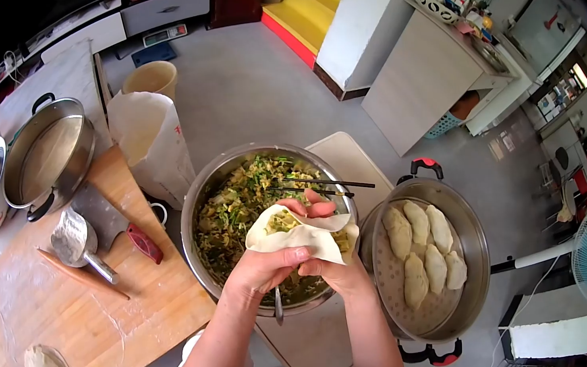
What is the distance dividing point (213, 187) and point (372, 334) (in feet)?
1.36

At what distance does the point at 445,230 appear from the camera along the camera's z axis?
1.582 ft

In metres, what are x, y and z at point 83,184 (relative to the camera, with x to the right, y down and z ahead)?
(-0.517, -0.018, 0.440)

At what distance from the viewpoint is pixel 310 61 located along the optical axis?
1.44 metres

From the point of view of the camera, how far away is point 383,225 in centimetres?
50.4

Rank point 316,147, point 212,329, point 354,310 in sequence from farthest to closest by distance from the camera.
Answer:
point 316,147 > point 354,310 > point 212,329

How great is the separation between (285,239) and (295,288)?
0.24 m

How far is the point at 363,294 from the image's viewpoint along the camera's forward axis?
30.8 centimetres

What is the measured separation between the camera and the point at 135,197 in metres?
0.46

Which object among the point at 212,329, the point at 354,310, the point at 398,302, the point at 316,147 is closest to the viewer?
the point at 212,329

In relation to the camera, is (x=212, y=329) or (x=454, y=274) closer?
(x=212, y=329)

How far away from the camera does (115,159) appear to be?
48.8 centimetres

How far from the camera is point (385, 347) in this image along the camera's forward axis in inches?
11.06

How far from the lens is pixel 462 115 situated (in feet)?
3.90

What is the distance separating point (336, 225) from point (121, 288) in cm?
42.6

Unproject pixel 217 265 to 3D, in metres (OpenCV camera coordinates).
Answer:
(-0.142, 0.152, 0.424)

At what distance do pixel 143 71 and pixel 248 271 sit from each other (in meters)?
1.13

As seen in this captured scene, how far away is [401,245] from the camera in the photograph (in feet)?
1.53

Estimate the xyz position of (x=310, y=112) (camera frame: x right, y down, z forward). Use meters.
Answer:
(0.097, -0.390, 1.308)

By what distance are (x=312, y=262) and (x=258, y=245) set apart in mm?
72

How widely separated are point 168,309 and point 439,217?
24.38 inches

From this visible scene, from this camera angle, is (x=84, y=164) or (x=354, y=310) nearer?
(x=354, y=310)
